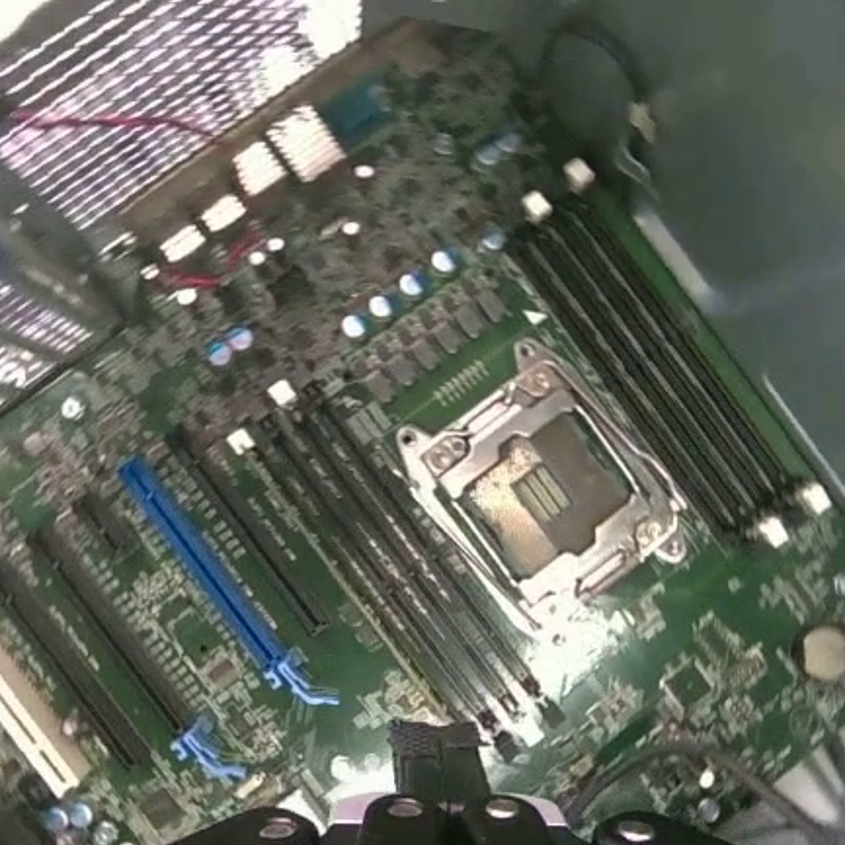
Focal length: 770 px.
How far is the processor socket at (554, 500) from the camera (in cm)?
29.1
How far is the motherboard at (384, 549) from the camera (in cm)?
28.3
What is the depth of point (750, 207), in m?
0.241
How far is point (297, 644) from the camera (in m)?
0.286
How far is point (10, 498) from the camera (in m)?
0.282
